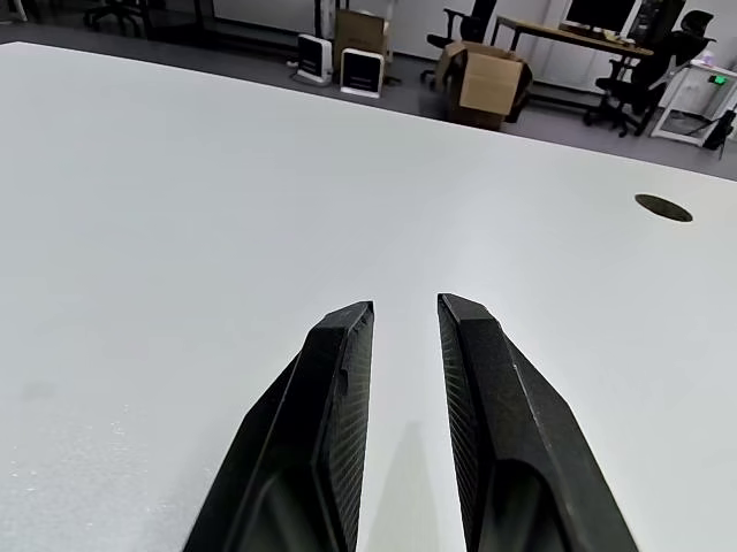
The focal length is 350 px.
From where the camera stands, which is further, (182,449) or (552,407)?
(182,449)

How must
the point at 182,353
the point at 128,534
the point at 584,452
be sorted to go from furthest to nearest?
the point at 182,353, the point at 128,534, the point at 584,452

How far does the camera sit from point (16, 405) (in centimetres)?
14.1

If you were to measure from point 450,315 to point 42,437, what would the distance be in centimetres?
16.5

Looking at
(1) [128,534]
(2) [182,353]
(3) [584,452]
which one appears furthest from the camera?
(2) [182,353]

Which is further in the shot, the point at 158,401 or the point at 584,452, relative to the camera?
the point at 158,401

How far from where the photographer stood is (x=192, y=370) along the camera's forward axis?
0.165 metres

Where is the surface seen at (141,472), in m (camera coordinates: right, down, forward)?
(-0.088, 0.066, 0.131)

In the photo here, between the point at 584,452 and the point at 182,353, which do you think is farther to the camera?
the point at 182,353

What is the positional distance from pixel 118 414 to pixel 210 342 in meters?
0.047

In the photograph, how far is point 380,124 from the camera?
0.422 m

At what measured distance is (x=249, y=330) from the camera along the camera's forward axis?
0.186 metres

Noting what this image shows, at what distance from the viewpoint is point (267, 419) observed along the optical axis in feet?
0.202

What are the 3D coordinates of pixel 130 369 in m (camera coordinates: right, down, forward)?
(-0.113, 0.034, 0.161)

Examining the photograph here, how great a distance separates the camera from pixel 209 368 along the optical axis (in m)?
0.167

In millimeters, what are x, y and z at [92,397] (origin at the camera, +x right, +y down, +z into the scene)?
(-121, 43, 149)

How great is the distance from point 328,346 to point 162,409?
0.119 m

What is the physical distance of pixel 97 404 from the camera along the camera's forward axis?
0.147 metres

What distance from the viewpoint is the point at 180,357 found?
169 mm

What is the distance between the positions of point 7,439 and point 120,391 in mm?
40

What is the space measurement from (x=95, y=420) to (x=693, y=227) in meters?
0.510

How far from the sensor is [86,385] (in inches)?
5.99

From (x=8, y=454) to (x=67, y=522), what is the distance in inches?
1.56
